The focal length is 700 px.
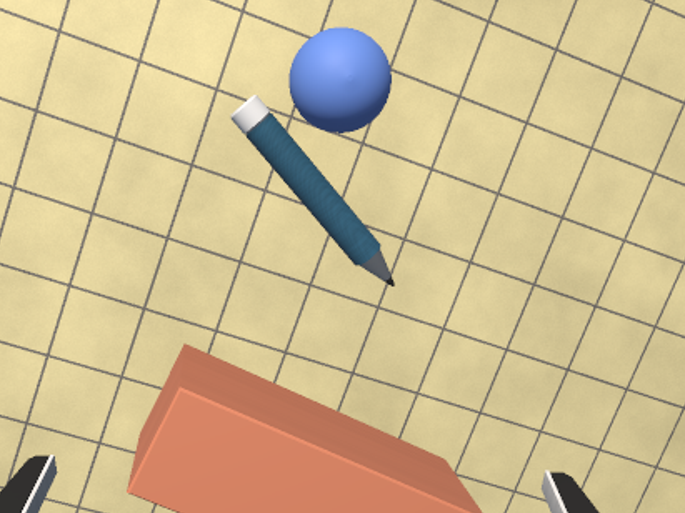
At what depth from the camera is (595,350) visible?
36.6cm

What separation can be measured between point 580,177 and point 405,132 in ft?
0.293

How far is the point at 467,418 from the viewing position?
360mm

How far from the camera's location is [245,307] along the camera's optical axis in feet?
1.078

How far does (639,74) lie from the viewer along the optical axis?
34.3 centimetres

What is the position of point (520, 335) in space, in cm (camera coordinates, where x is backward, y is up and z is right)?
(-35.7, -4.0, 8.8)

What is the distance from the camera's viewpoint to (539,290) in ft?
1.162

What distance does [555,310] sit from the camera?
358 millimetres

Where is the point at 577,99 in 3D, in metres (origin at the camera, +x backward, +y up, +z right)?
(-0.339, 0.074, 0.109)

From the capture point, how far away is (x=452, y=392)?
1.168 feet

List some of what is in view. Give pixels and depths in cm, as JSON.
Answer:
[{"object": "marker", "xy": [310, 187], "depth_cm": 30.8}, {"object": "block", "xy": [304, 480], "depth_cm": 28.7}, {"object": "ball", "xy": [340, 80], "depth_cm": 27.5}]

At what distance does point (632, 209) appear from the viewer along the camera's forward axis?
0.355m
